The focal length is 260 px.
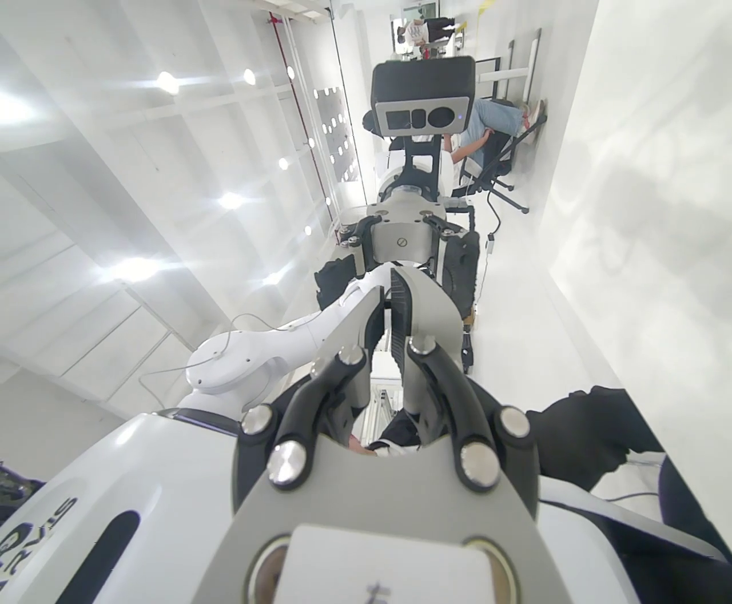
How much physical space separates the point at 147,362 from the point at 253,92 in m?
5.122

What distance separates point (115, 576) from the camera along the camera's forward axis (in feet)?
0.693

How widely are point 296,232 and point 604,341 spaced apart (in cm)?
638.4

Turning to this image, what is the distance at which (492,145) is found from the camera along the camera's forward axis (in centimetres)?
214.3

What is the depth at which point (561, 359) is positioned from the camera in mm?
1773

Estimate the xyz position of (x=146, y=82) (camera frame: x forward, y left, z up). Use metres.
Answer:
(3.638, 3.459, 2.870)

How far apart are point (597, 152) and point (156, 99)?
5.644 metres

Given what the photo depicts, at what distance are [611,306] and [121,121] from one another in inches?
209.12

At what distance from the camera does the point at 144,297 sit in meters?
3.855

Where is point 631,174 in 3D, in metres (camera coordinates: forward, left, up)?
(0.249, -0.239, 0.105)

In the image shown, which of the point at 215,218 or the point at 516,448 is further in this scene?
the point at 215,218

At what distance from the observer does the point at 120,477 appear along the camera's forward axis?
0.258m

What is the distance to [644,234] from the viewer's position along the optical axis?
0.232 metres

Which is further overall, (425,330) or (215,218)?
(215,218)

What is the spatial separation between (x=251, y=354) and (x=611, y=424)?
0.780 metres

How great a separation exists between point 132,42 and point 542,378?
642.0cm

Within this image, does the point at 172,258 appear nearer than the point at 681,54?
No

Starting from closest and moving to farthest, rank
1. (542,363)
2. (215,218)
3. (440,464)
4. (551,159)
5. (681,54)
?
(440,464) → (681,54) → (551,159) → (542,363) → (215,218)

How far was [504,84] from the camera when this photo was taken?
257.1cm

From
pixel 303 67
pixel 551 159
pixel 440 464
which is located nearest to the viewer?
pixel 440 464

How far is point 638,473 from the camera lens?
92.6 cm

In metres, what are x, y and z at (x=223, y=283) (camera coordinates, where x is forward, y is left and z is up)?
(4.597, 2.977, -0.019)

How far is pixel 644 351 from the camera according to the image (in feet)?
0.756
